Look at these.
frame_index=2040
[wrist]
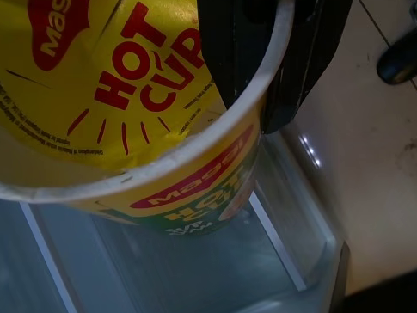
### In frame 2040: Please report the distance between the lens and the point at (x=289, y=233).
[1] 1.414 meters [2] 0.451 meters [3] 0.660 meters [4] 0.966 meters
[2]

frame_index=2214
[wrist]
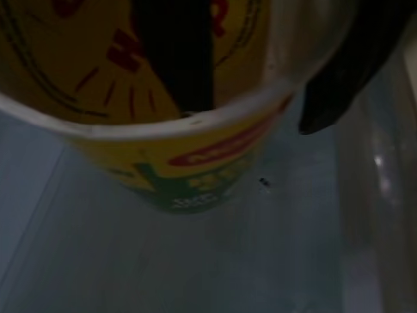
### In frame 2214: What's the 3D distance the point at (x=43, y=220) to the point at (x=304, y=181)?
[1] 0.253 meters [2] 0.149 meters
[1]

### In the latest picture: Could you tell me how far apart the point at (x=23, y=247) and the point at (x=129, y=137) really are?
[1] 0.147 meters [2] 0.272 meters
[2]

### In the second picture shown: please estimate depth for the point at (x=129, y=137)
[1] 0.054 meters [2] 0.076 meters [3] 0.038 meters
[2]

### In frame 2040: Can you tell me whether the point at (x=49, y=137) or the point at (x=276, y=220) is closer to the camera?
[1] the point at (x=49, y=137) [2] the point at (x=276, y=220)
[1]

